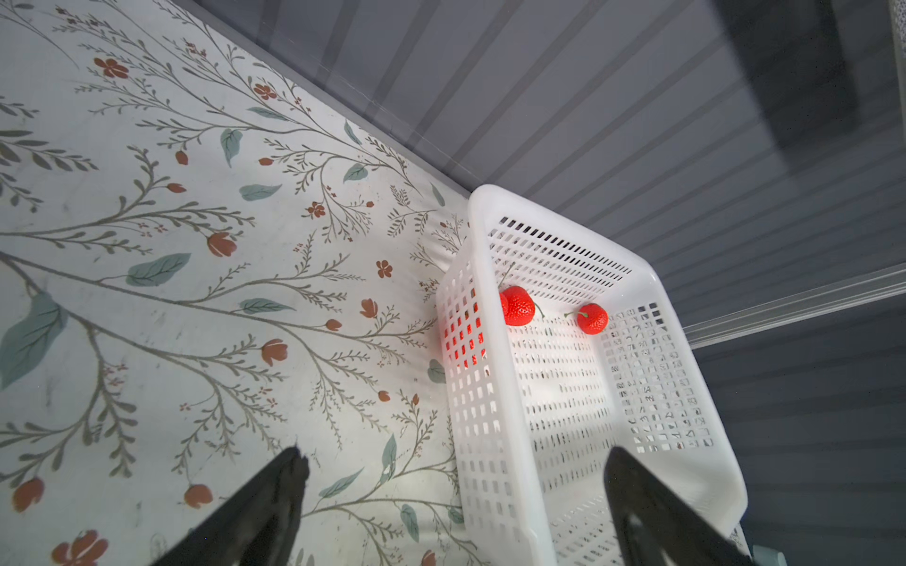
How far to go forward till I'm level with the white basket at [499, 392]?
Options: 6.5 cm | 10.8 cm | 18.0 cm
6.5 cm
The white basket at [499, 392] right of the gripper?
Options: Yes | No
Yes
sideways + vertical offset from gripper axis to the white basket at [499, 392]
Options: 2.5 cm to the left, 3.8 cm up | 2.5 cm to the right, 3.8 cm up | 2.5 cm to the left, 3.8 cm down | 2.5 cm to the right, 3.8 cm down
2.5 cm to the right, 3.8 cm down
